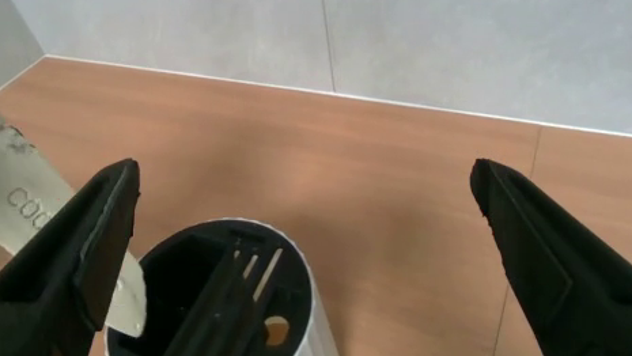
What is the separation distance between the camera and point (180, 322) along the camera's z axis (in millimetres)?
310

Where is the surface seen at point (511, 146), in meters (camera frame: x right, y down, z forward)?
(0.281, -0.046, 0.664)

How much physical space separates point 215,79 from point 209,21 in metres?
0.133

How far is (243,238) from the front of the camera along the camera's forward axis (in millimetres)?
344

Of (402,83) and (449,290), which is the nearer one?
(449,290)

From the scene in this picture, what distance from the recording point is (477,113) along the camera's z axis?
69.1 cm

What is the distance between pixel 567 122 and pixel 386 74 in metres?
0.265

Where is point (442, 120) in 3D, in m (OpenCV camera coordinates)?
(0.196, -0.090, 0.714)

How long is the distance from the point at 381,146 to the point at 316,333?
451mm

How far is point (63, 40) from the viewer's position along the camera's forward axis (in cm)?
100.2

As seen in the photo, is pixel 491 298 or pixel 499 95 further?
pixel 499 95

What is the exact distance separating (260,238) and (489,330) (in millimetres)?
285

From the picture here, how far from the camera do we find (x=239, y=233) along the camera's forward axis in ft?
1.141

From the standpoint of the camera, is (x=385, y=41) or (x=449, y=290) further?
(x=385, y=41)

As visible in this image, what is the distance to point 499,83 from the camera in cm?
65.0

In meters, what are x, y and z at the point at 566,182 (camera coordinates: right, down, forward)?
(0.328, 0.007, 0.611)

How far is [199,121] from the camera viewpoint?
83.0 cm

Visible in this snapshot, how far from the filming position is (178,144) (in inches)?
31.44

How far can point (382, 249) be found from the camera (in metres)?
0.567

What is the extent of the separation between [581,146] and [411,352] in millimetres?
392

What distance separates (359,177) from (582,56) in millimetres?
321
